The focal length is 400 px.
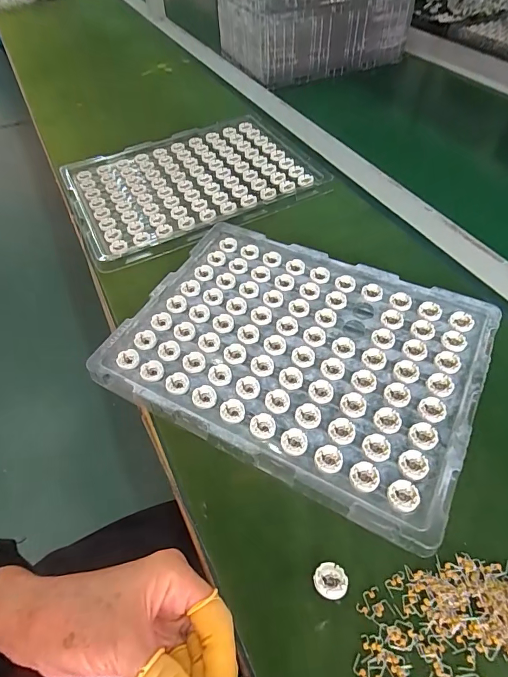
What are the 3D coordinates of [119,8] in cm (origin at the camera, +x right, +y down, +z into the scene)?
(-42.2, -103.8, 124.9)

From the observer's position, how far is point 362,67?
2.841ft

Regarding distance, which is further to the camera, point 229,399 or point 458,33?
point 458,33

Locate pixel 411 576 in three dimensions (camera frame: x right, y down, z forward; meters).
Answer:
(0.114, 0.171, 0.286)

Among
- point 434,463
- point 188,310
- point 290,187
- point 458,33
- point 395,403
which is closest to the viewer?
point 434,463

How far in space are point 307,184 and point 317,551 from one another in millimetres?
471

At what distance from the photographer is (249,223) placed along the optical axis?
20.87 inches

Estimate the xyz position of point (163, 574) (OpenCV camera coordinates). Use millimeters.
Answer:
(-52, 138, 231)

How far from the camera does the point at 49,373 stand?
158.9 centimetres

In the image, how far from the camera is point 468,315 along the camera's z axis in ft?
1.34

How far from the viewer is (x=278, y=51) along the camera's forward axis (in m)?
0.78

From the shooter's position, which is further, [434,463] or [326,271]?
[326,271]

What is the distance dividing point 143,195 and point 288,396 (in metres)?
0.39

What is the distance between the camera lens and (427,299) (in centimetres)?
42.4

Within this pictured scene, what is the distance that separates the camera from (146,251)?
0.51 metres

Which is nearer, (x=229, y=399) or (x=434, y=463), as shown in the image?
(x=434, y=463)

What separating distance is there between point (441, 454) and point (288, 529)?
14.0 centimetres

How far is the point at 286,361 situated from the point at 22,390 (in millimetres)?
1501

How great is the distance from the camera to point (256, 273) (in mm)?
469

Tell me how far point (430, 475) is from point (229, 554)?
17.1 centimetres

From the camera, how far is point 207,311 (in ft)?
1.43

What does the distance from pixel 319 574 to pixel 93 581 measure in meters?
0.15

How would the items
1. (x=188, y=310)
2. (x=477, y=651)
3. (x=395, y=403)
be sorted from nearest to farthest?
(x=477, y=651), (x=395, y=403), (x=188, y=310)
